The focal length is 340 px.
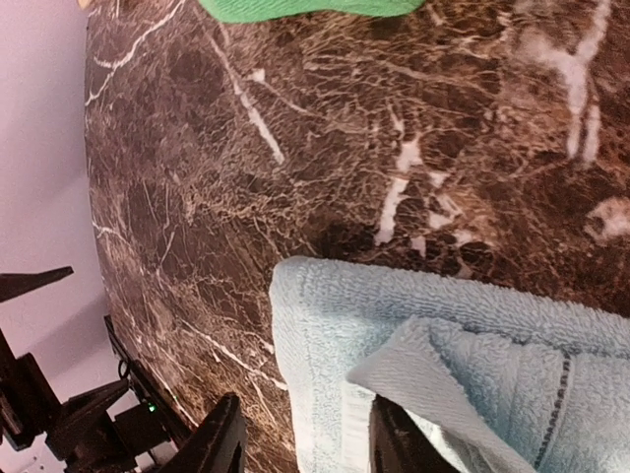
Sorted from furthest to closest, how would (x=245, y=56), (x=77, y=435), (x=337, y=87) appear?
1. (x=77, y=435)
2. (x=245, y=56)
3. (x=337, y=87)

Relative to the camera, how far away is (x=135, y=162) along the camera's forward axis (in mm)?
250

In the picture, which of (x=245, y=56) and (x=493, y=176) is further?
(x=245, y=56)

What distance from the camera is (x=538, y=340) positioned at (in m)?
0.071

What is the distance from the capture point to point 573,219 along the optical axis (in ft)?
0.239

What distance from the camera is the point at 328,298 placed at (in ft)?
0.364

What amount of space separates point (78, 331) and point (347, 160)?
0.557m

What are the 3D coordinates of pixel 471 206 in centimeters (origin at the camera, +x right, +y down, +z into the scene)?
(5.0, -0.9, 9.3)

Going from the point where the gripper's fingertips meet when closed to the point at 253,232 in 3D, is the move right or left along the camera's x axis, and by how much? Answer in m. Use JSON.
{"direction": "left", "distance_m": 0.026}

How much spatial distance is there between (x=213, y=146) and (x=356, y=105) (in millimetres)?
90

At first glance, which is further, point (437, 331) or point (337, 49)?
point (337, 49)

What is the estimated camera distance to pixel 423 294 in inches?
3.70

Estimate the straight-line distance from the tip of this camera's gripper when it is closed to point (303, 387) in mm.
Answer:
46

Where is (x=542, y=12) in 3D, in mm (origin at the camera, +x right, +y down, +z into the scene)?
(65, -62, 62)

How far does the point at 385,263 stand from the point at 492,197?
4.6 centimetres

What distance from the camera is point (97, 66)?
289mm

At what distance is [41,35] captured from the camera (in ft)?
0.975

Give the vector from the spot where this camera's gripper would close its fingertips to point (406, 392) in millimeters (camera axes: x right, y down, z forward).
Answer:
(24, -14, -19)

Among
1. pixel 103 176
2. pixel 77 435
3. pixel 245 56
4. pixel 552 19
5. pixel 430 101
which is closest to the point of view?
pixel 552 19

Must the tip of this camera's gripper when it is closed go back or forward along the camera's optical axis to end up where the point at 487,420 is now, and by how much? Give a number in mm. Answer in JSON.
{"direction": "back", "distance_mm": 19}

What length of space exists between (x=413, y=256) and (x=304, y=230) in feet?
0.161

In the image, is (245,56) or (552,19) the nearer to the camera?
(552,19)

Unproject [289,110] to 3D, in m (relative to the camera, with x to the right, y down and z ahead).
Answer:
(-0.006, -0.051, 0.131)

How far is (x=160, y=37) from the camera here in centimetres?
18.8

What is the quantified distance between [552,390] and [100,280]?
0.564 metres

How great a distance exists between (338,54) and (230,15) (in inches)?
1.71

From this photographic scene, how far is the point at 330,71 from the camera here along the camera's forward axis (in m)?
0.114
